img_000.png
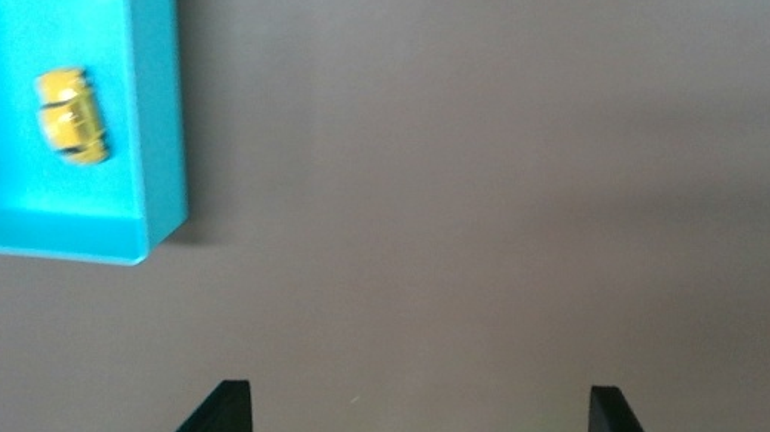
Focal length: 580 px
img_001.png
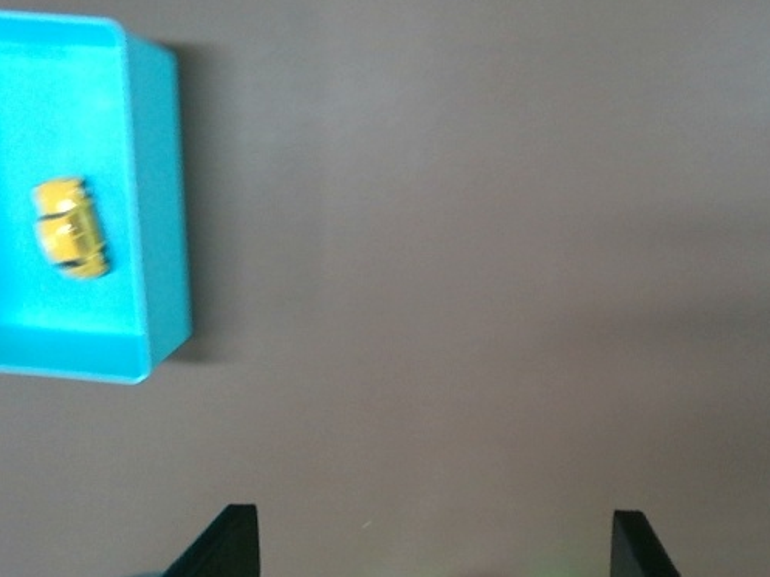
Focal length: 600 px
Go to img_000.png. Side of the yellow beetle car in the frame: left.
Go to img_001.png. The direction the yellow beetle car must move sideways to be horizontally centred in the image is right.
